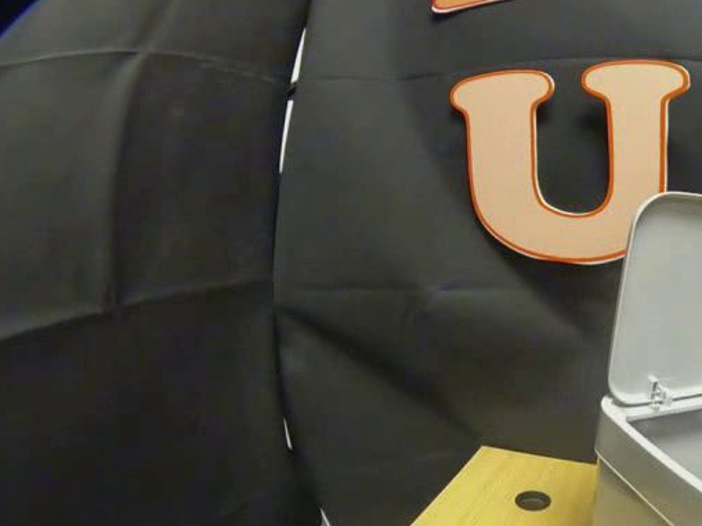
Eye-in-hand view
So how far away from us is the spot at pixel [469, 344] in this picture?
Approximately 25.5 inches.
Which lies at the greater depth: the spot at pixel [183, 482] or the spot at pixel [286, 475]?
The spot at pixel [286, 475].
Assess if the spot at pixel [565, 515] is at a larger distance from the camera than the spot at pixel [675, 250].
Yes.
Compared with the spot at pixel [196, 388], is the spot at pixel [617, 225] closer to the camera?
Yes.
